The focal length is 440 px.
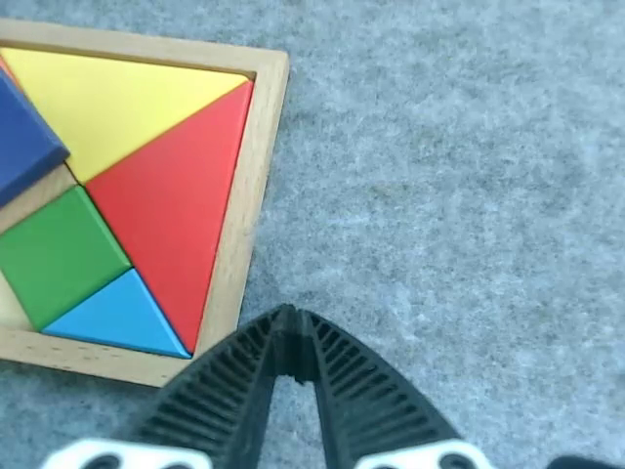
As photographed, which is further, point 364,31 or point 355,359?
point 364,31

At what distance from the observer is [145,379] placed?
13.2 cm

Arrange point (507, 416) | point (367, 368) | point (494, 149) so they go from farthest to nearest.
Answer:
1. point (494, 149)
2. point (507, 416)
3. point (367, 368)

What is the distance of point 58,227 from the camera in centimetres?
14.2

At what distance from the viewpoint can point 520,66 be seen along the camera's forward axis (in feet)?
0.535

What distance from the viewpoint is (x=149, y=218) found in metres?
0.143

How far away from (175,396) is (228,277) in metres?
0.057

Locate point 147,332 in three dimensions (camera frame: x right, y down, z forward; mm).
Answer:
(-53, 30, 134)

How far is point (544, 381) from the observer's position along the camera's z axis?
0.446 ft

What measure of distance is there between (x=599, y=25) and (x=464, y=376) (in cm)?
14.1

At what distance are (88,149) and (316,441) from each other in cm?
12.0

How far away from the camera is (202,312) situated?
0.136 metres

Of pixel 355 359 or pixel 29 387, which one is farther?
pixel 29 387

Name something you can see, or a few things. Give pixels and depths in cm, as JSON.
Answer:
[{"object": "red triangle", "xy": [177, 216], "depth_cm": 14.3}, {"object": "green square", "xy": [59, 254], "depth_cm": 14.0}]

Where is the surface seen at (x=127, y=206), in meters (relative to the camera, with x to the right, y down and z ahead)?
(-0.064, -0.009, 0.144)

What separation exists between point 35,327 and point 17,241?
0.094 ft

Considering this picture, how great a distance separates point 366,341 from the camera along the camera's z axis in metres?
0.140

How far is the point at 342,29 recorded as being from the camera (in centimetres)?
16.9
